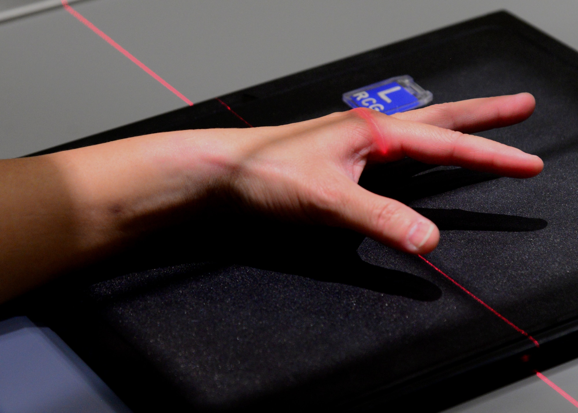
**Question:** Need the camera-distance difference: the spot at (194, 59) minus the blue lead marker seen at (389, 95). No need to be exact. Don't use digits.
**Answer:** ten centimetres

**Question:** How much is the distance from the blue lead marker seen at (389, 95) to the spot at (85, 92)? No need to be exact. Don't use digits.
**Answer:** twenty centimetres

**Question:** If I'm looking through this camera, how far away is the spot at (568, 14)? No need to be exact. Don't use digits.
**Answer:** sixty-nine centimetres

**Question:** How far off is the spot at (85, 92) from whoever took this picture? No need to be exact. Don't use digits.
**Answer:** sixty-two centimetres

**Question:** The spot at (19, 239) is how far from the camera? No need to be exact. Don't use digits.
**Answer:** forty-three centimetres

